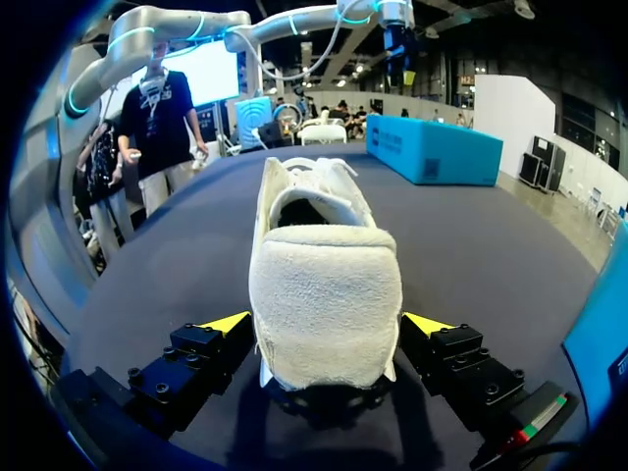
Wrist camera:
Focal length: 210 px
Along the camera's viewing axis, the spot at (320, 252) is 5.0 centimeters out.
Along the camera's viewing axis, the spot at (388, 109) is 527.3 centimeters out.
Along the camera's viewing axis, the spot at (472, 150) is 37.1 centimeters out.
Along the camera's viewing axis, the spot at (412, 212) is 31.2 centimeters out.
